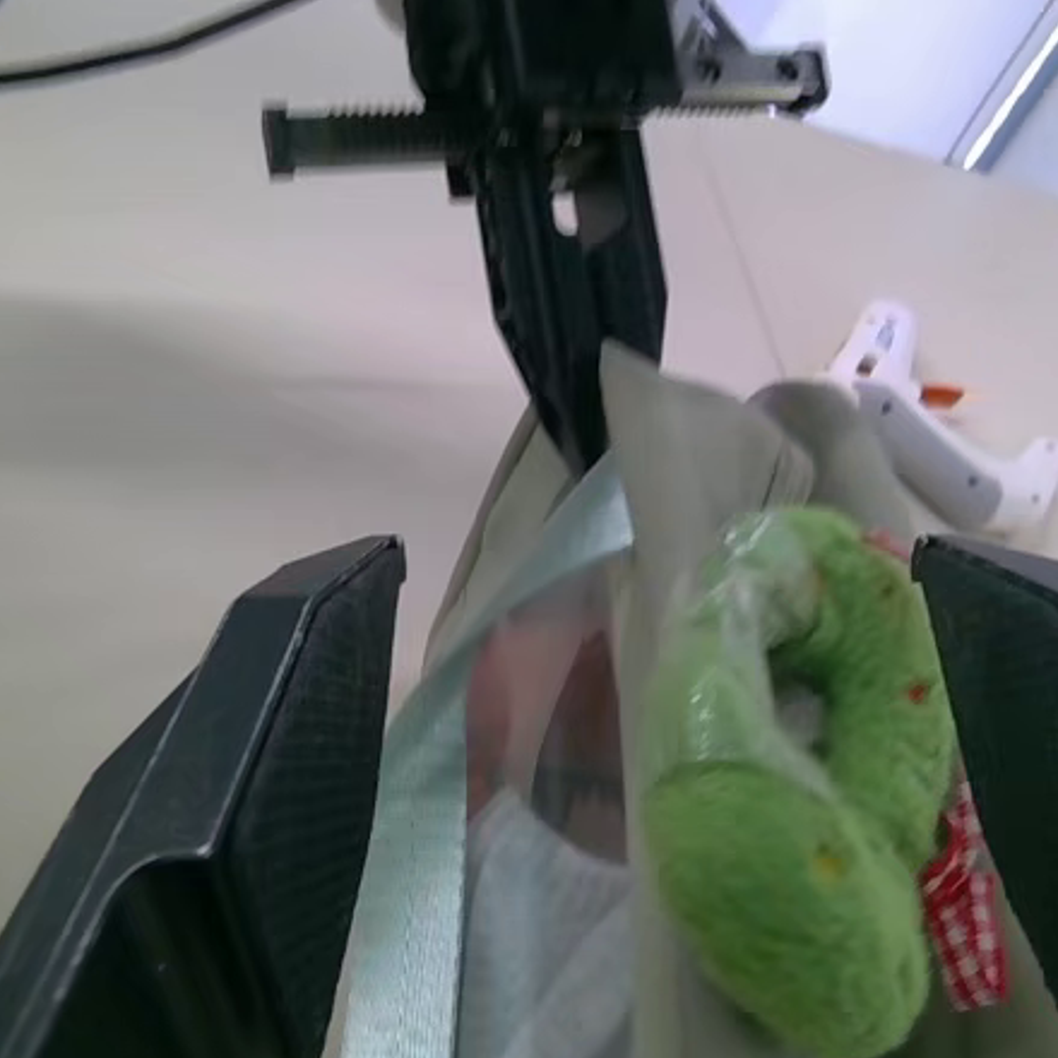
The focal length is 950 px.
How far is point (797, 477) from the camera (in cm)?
16.2
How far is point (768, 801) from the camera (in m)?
0.099
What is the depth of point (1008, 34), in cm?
111.1
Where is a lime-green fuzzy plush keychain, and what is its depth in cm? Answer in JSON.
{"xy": [792, 850], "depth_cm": 9.7}
